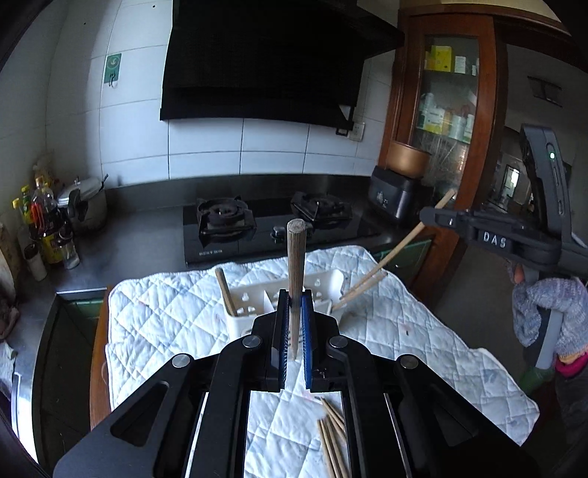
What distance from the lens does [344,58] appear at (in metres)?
0.80

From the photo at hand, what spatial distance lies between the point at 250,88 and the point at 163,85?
353 mm

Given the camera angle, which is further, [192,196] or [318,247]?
[192,196]

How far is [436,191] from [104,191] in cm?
159.4

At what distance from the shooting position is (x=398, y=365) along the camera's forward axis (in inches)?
2.40

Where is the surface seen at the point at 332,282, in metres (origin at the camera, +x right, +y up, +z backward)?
(0.066, -0.074, -0.386)

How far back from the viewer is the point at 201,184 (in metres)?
0.93

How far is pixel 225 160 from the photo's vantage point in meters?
0.95

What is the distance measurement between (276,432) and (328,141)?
1194 millimetres

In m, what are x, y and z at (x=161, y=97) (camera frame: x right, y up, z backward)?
(-0.540, 0.571, -0.680)

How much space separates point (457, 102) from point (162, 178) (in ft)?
4.90

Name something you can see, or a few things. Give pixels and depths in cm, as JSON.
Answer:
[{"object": "white slotted plastic utensil holder", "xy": [257, 299], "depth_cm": 34.0}]

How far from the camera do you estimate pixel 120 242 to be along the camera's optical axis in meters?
0.62

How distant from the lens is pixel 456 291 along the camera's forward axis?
1705 mm

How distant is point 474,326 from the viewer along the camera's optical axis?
1.37m

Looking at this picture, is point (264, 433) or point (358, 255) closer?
point (264, 433)

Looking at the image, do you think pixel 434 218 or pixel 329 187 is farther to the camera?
pixel 329 187

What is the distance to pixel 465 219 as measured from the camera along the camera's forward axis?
149 millimetres
